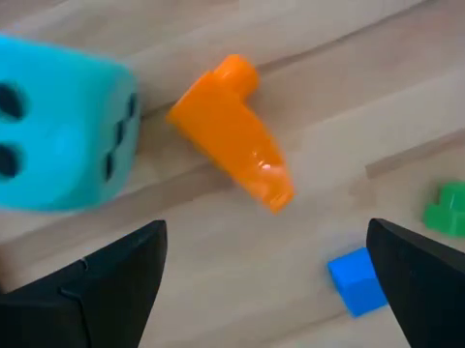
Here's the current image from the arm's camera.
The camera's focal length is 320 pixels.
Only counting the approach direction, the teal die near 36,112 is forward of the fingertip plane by 4.4 cm.
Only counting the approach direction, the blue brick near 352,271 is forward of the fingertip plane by 10.1 cm.
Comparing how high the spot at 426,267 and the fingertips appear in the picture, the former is lower.
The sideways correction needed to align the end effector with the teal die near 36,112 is 10.2 cm to the left.
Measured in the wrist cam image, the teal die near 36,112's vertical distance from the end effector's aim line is 3.5 cm up.
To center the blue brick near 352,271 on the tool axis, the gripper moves 7.2 cm to the right and 9.2 cm down.
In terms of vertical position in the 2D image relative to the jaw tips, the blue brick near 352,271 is further down.
